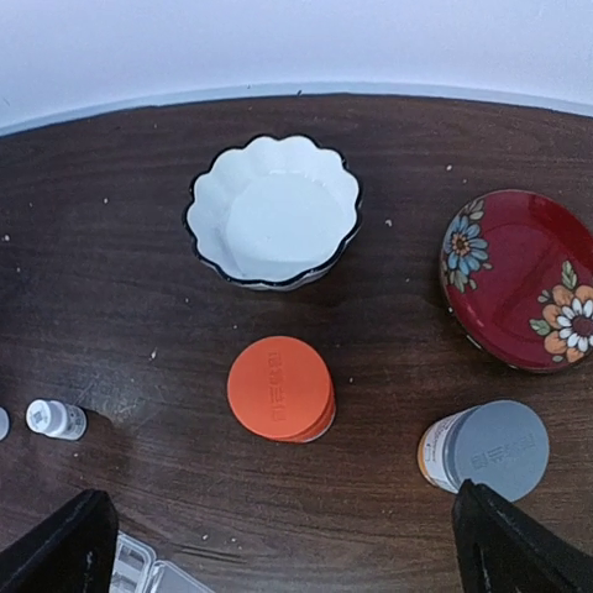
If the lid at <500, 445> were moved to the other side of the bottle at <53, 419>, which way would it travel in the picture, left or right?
left
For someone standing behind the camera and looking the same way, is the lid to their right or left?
right
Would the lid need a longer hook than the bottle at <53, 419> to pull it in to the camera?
no
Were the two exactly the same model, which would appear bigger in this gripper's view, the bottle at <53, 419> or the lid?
the lid
